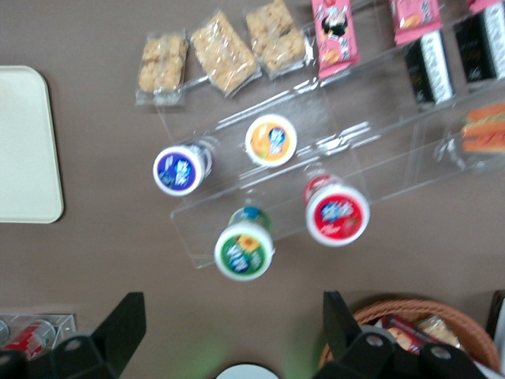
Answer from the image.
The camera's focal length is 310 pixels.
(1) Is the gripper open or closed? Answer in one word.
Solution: Open
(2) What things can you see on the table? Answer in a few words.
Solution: Small canisters, wrapped snacks, clear stand, white tray, basket, red can
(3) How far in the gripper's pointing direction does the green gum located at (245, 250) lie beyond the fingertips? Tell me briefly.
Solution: Looks like 133mm.
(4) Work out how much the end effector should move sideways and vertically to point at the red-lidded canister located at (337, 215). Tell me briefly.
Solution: The offset is 83mm to the right and 14mm up.
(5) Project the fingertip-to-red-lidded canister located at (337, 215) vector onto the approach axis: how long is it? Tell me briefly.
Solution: 125mm from the fingertips.
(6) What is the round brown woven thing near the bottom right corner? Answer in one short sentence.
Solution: It is a wicker basket holding packaged items.
